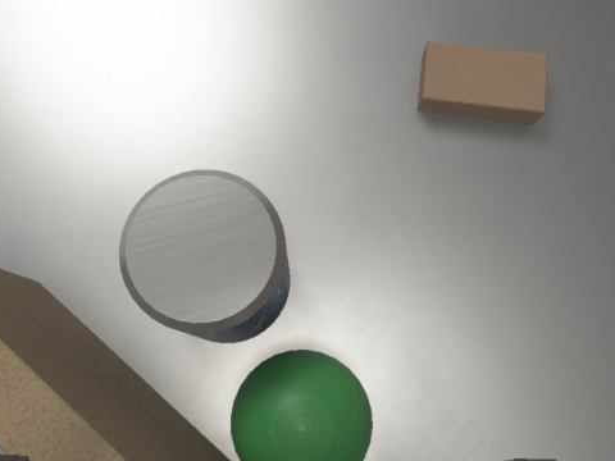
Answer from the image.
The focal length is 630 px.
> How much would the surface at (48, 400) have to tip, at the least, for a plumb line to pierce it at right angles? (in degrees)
1
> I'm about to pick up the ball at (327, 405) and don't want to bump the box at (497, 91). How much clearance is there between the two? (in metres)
0.167
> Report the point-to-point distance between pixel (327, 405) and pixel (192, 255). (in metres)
0.097
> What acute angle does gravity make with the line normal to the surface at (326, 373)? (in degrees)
49
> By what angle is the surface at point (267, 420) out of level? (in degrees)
26
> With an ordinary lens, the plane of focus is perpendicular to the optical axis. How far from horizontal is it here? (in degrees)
13
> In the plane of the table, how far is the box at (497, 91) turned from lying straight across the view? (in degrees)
7
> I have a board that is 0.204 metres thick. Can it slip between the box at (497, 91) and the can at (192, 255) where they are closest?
No.
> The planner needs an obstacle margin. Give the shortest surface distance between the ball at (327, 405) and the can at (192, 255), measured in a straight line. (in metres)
0.016
